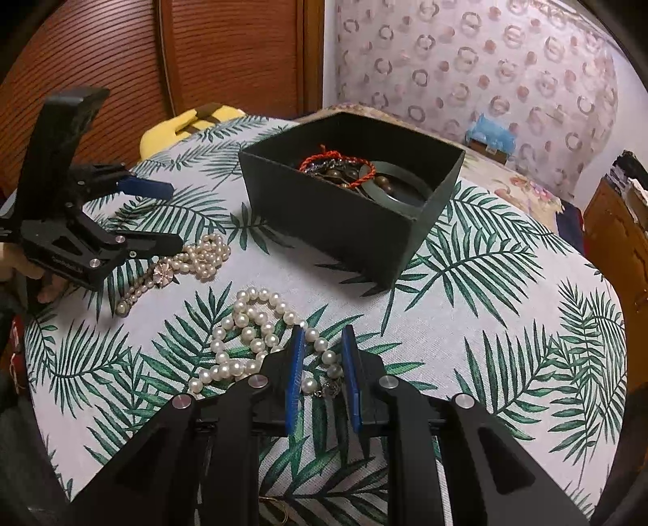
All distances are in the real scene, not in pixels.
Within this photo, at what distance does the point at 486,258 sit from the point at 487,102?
1.919 meters

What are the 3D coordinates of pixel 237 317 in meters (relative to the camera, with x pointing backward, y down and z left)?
(-0.130, 0.024, 0.047)

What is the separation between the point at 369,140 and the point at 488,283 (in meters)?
0.164

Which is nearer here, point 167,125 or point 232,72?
point 167,125

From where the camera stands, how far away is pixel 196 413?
6.2 centimetres

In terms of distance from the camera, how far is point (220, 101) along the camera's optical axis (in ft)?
2.507

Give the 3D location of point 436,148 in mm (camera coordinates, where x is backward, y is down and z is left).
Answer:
(-177, -105, -96)

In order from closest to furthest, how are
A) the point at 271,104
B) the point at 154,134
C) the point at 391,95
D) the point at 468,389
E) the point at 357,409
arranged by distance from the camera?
the point at 357,409 < the point at 468,389 < the point at 154,134 < the point at 271,104 < the point at 391,95

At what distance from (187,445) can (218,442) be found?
1.1 cm

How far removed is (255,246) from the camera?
17.4 centimetres

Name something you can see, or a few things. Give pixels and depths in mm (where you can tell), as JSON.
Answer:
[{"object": "thin gold ring", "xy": [276, 506]}, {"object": "red cord bracelet", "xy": [336, 166]}, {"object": "green bangle", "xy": [399, 187]}, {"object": "larger white strand", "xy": [250, 339]}, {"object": "smaller pinkish strand", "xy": [190, 262]}, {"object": "black open box", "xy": [344, 218], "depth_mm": 131}]

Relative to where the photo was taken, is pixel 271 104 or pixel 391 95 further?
pixel 391 95

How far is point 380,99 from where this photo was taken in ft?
5.522

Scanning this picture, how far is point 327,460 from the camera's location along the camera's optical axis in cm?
9.1

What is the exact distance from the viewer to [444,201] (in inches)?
6.82

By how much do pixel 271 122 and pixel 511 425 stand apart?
45.6 centimetres

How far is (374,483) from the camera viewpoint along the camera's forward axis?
0.271 feet

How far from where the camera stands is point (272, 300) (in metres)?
0.144
